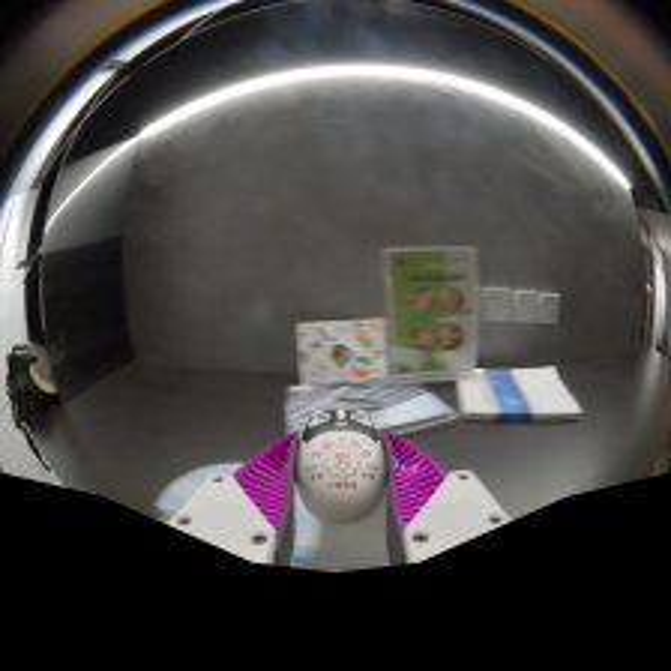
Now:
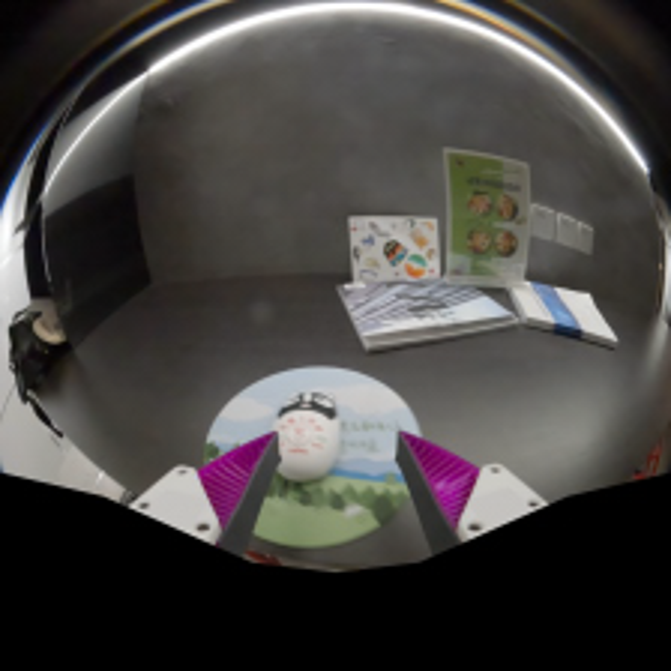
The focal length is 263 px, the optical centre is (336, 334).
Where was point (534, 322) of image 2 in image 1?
[475, 415]
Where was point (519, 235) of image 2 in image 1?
[466, 325]
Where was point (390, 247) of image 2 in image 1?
[336, 351]
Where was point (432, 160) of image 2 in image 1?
[379, 259]
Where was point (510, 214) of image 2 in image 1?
[455, 306]
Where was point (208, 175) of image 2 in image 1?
[181, 270]
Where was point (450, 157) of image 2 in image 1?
[391, 256]
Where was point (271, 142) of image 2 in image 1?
[234, 244]
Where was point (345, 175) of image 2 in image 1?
[297, 280]
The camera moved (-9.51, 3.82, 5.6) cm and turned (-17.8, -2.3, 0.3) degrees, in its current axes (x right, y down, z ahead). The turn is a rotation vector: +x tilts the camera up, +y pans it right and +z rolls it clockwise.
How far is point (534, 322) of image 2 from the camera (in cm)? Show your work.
Match in image 1: (475, 415)
Lens distortion: too large to triangulate
Depth ≈ 39.1 cm
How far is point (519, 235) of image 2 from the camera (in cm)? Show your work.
Match in image 1: (466, 325)
Lens distortion: too large to triangulate
Depth ≈ 45.5 cm
